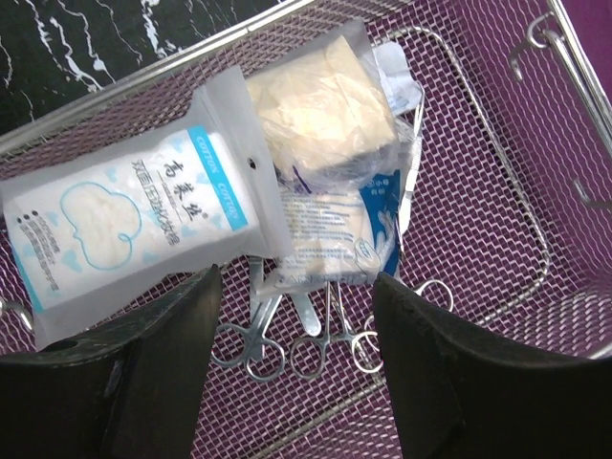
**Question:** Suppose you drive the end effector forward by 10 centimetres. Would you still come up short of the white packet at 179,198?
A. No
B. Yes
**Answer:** A. No

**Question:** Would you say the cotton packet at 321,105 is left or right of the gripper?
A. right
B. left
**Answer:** A. right

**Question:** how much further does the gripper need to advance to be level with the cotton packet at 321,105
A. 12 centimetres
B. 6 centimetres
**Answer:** A. 12 centimetres

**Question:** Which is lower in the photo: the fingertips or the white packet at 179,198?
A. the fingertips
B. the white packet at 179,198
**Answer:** A. the fingertips

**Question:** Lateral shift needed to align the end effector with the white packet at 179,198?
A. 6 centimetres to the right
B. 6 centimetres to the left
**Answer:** B. 6 centimetres to the left

